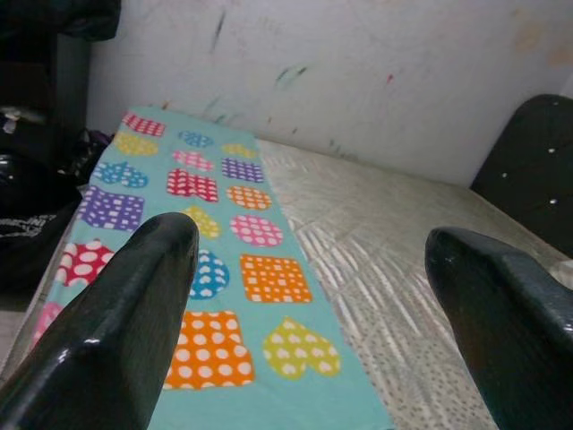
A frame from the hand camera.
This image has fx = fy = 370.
Depth of the patterned blanket at [233, 224] from the viewer? [inches] Roughly is fine. Return JSON. Answer: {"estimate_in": 34}
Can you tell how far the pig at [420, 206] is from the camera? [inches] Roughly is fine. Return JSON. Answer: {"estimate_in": null}
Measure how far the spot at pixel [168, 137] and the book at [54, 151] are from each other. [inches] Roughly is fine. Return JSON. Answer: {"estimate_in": null}
